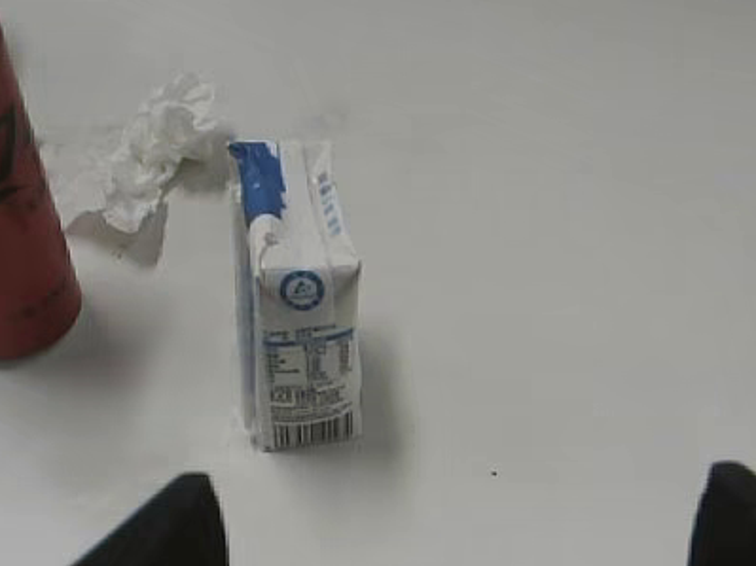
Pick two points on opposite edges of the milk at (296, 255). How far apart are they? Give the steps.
True span ≈ 11.3 cm
Edge pixels: (291, 142), (307, 445)
Apparent span = sqrt((307 - 291)^2 + (445 - 142)^2) = 303 px
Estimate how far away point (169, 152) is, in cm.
42.8
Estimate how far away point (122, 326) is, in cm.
39.0
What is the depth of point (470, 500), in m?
0.359
